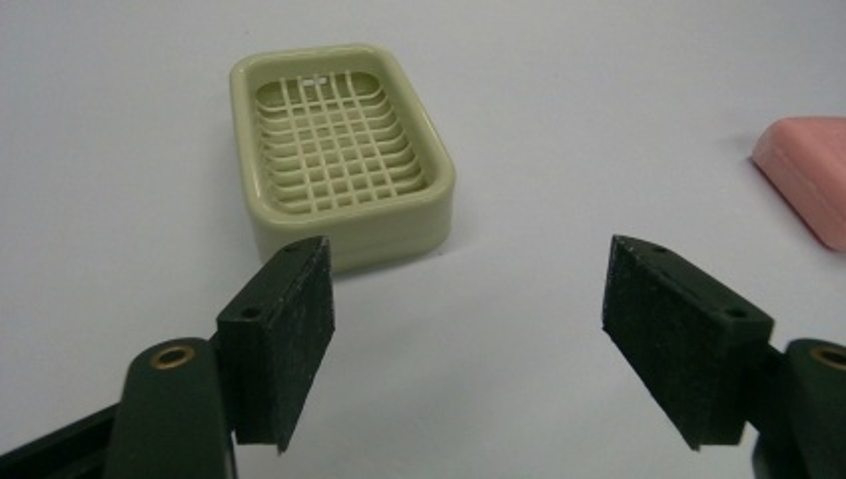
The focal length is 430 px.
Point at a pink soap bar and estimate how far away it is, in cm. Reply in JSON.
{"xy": [801, 148], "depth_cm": 22.0}
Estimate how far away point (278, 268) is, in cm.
8.5
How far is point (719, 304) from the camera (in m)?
0.07
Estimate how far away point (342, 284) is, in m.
0.18
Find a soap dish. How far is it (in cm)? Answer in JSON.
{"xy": [348, 172], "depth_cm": 19.6}
